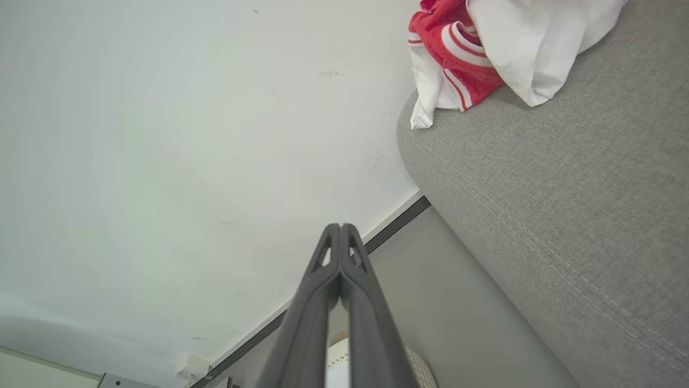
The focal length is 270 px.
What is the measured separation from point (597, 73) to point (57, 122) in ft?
2.672

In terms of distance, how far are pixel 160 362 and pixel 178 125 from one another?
914 mm

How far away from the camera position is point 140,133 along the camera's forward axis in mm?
528

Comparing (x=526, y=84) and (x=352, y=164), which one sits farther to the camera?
(x=352, y=164)

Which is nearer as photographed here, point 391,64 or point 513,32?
point 513,32

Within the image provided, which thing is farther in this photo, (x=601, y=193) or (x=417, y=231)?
(x=417, y=231)

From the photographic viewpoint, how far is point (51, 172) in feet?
1.763

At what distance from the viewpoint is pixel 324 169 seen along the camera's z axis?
2.078ft

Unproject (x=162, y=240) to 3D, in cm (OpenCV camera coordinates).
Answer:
(-46.5, 6.5, 67.2)

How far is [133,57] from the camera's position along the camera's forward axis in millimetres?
456

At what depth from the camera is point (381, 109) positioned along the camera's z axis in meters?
0.574

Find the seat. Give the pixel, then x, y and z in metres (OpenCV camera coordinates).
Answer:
(565, 188), at (0.153, -0.018, 0.172)

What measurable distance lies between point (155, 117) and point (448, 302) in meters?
0.710

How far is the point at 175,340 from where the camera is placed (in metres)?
0.892

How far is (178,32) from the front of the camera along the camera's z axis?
1.469 ft

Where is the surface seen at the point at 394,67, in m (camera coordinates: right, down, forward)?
(0.107, -0.303, 0.530)

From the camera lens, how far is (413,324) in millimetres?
576

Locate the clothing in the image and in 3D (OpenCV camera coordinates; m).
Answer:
(457, 48), at (0.104, -0.149, 0.228)

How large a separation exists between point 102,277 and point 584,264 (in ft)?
3.271
